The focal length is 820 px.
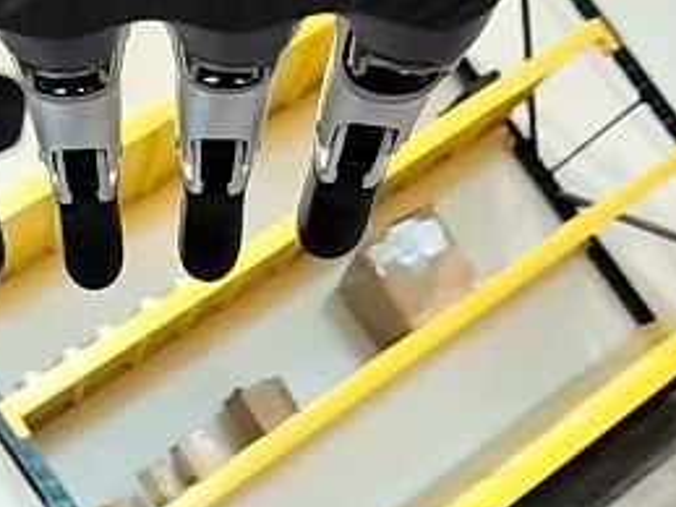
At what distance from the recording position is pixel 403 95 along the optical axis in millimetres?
150

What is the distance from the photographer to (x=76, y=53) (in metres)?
0.125

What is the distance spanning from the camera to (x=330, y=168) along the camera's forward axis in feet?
0.552

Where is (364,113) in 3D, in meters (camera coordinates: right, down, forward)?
(0.004, -0.024, 0.156)

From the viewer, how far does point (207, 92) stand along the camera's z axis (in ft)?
0.490

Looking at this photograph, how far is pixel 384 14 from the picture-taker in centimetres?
10.2

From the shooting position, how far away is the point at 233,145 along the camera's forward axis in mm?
166

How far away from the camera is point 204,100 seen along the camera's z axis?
0.152 m

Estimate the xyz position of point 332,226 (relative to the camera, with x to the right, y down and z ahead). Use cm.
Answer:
(-0.1, -0.5, 18.0)

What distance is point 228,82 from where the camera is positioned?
14.7cm

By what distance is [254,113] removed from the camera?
160mm
